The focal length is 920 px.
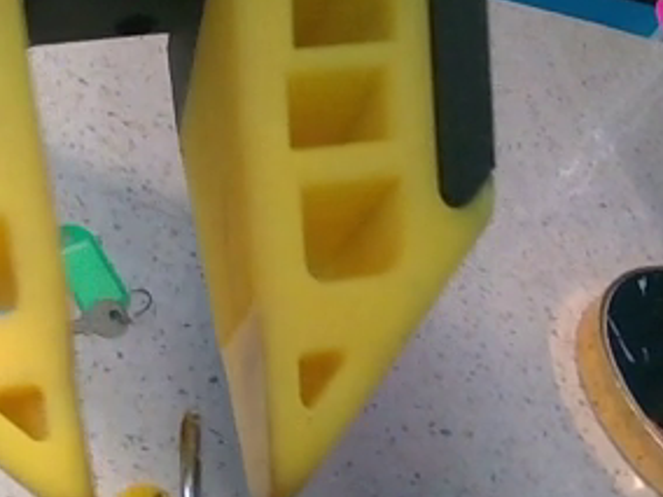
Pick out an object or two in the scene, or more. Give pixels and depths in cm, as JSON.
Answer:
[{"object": "green key", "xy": [96, 278], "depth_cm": 37.1}]

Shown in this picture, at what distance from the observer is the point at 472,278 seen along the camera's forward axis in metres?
0.48

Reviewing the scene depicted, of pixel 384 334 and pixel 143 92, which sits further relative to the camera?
pixel 143 92

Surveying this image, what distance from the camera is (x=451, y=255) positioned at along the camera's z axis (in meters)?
0.10

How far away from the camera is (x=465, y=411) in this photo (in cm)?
42.1

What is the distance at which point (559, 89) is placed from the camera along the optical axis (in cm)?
66.4

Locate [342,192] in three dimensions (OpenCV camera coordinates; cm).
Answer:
(0.1, -0.6, 9.6)

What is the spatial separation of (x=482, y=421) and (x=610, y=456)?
6.6 cm

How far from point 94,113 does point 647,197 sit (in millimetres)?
356

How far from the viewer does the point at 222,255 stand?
0.11 m

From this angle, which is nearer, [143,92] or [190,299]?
[190,299]

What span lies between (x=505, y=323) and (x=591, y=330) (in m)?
0.04

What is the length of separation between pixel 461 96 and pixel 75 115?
14.76 inches

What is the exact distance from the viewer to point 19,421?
8.7 cm

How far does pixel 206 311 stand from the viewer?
0.39m

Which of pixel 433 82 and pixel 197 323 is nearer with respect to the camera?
pixel 433 82

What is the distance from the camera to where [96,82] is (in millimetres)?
465

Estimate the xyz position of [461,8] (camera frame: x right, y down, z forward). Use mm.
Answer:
(13, -25, 97)
